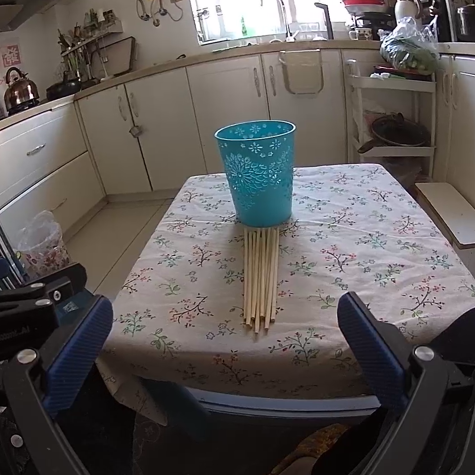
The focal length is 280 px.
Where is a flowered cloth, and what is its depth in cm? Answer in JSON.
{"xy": [356, 232], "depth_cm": 41.0}
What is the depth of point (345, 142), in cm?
121.5
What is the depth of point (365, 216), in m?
0.440
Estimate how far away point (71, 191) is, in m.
1.428
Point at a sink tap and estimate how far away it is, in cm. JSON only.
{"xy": [288, 35], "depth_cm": 132.1}
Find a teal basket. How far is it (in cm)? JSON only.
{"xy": [256, 151], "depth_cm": 39.2}
